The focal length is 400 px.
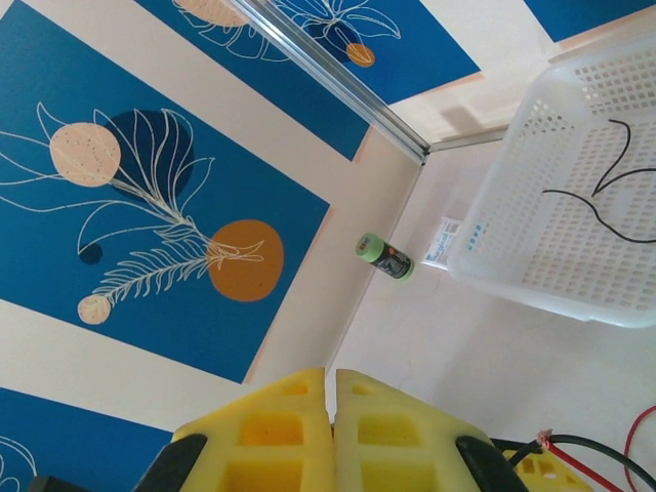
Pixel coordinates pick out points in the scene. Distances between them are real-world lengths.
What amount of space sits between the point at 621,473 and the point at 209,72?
0.809 meters

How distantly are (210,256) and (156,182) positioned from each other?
162 mm

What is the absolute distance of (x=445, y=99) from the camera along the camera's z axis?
30.47 inches

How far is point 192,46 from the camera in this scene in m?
0.714

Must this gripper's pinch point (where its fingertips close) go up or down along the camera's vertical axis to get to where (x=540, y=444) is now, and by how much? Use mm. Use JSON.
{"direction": "down", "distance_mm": 110}

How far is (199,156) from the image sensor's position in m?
0.735

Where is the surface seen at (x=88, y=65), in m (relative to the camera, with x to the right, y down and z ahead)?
(-0.383, -0.292, 0.643)

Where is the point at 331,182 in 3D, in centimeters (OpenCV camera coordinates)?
(1.2, -13.5, 86.8)

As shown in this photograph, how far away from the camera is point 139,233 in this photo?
2.284ft

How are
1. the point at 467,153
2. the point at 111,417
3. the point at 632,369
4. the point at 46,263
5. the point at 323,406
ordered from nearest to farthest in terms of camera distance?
the point at 323,406 → the point at 632,369 → the point at 46,263 → the point at 111,417 → the point at 467,153

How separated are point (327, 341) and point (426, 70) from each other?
581mm

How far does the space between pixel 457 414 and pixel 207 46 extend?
2.409 feet

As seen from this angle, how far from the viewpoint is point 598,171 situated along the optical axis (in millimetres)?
545

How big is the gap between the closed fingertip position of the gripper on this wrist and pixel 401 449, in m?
0.036

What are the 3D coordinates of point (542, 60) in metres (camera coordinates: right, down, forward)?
(0.320, -0.273, 0.589)

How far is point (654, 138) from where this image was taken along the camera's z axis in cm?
50.6

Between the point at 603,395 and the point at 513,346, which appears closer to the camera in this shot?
the point at 603,395

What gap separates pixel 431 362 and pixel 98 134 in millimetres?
649

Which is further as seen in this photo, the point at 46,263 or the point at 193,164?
the point at 193,164

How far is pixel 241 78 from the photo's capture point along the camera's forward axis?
29.90 inches

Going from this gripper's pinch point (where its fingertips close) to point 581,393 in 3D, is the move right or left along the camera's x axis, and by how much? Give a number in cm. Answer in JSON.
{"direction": "right", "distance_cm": 28.3}

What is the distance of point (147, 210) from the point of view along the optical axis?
0.699 m

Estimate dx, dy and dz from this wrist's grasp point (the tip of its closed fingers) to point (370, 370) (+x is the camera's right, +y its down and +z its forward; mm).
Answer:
(79, 190, 629)

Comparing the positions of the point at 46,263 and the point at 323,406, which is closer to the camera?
the point at 323,406

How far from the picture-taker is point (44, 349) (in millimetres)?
641

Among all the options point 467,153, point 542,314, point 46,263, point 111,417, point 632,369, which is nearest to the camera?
point 632,369

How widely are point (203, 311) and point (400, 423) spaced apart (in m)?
0.732
